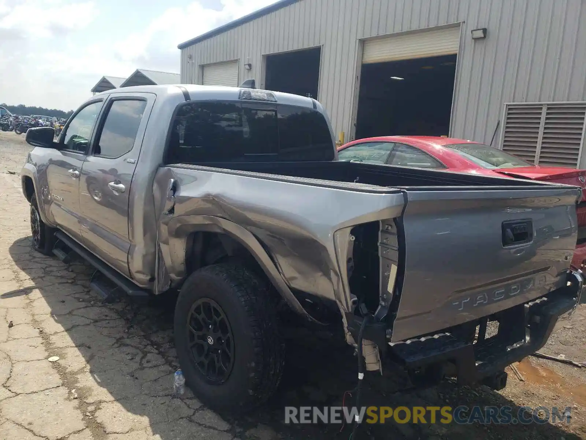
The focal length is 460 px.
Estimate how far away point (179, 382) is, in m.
2.898
